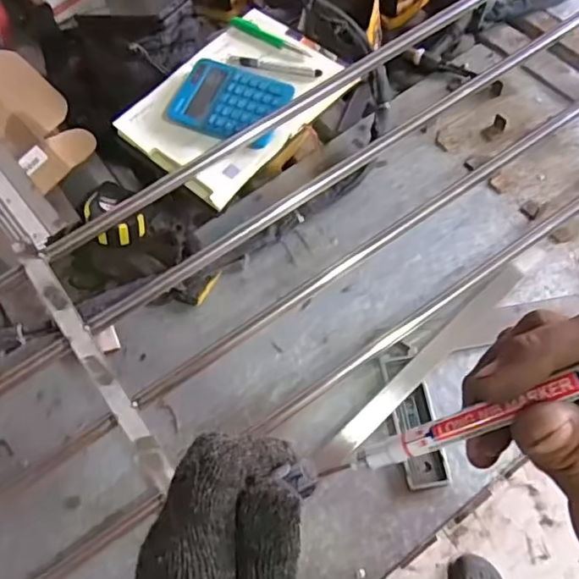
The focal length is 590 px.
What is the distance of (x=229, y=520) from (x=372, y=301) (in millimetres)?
491

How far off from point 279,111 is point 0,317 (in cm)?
47.4

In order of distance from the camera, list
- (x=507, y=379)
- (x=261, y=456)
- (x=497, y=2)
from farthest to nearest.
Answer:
1. (x=497, y=2)
2. (x=261, y=456)
3. (x=507, y=379)

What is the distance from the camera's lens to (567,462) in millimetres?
207

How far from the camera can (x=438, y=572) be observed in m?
1.325

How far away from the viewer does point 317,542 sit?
609mm

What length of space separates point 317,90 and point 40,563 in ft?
2.115

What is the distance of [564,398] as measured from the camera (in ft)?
0.672

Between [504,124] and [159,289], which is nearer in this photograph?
[159,289]

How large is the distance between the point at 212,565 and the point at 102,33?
2.628 ft

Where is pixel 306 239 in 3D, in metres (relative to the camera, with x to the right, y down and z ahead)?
(0.023, -0.065, 0.773)

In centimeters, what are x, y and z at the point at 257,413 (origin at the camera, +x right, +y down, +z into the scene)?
(-3.7, 14.3, 67.5)

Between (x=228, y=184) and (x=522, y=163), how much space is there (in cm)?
40.2

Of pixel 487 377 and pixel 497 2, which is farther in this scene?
pixel 497 2

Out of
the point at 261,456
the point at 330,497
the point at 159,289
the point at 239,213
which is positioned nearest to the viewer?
the point at 261,456

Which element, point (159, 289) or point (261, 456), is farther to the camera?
point (159, 289)

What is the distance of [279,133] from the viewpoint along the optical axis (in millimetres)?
743

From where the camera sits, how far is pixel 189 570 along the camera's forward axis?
0.244 meters

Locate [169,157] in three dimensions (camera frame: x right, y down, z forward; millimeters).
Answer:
(-154, -171, 755)

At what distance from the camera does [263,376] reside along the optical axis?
0.695 metres

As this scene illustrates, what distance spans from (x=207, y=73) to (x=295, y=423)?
471 mm

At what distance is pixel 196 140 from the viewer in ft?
2.469

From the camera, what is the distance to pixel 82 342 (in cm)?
64.0
